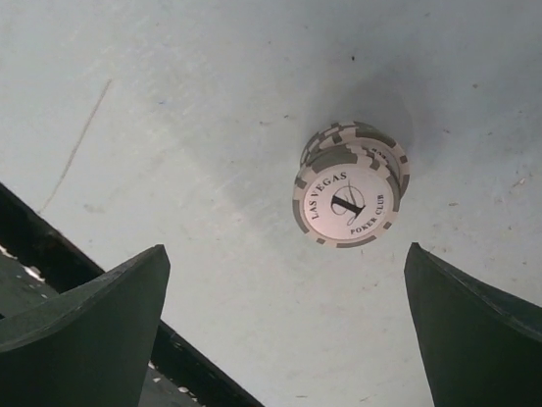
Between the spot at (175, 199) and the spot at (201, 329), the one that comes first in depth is the spot at (175, 199).
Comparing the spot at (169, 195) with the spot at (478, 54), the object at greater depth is the spot at (169, 195).
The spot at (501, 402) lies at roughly 8.0 cm from the camera.
